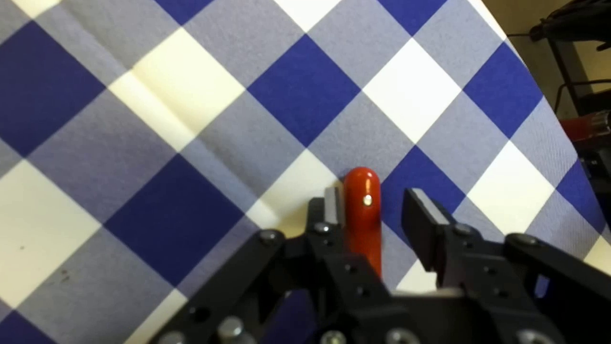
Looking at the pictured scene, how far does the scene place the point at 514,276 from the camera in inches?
3.80

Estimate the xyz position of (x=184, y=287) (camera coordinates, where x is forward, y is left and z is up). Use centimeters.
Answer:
(15.4, 5.3, -5.1)

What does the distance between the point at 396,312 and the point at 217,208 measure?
103mm

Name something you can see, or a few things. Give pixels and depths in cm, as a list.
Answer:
- handle [363,214]: 16.3 cm

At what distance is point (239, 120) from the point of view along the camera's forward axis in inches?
6.59

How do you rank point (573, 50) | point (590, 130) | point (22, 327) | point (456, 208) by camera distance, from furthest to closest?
point (573, 50) > point (590, 130) > point (456, 208) > point (22, 327)

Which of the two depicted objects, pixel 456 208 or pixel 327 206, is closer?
pixel 327 206

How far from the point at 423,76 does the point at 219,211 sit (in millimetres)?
131

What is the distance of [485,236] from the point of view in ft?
0.630

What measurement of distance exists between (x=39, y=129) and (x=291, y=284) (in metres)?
0.124

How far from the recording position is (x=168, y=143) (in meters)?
0.159

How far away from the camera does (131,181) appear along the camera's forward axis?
6.04 inches

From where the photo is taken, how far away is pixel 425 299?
9.6 centimetres

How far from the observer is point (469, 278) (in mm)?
99

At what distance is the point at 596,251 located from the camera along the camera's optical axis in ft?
0.685

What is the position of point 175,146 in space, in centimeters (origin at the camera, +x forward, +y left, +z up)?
(15.9, 5.9, 1.1)

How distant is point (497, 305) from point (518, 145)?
150 millimetres

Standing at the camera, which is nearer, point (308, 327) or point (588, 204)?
point (308, 327)
